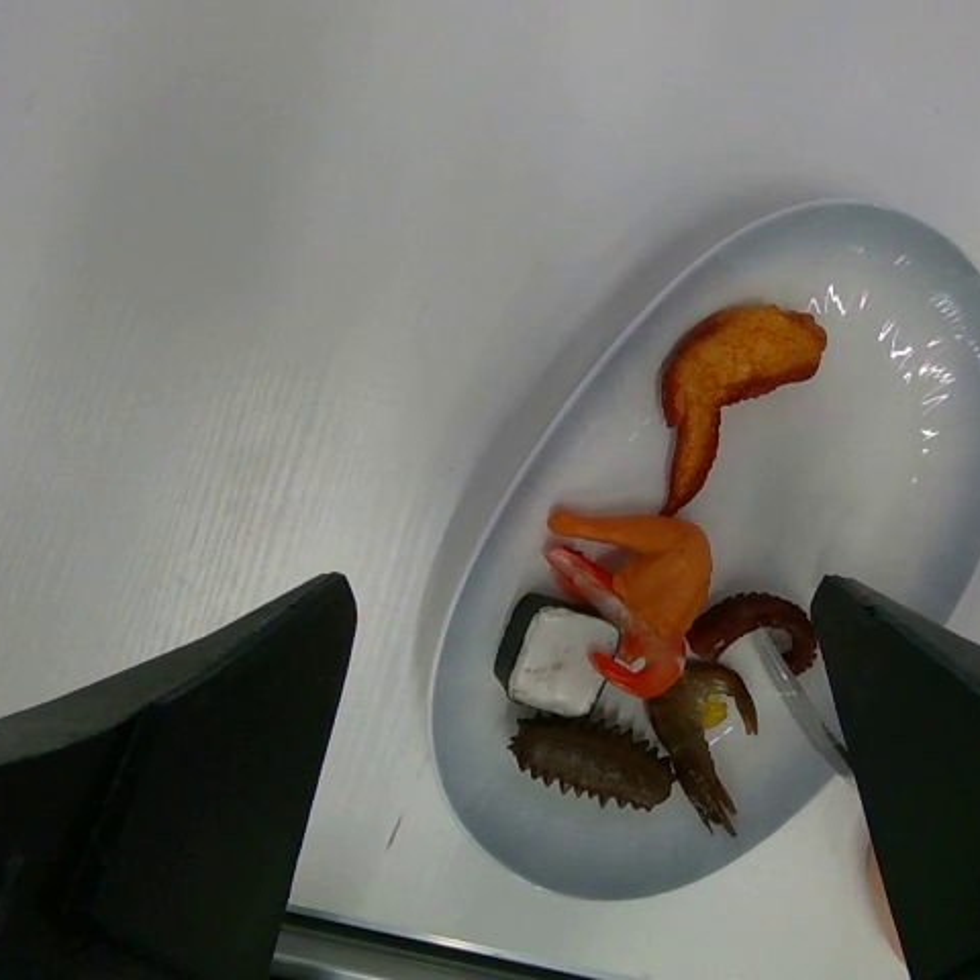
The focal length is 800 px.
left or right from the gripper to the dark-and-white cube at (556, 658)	left
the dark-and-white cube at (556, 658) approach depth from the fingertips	7.3 cm
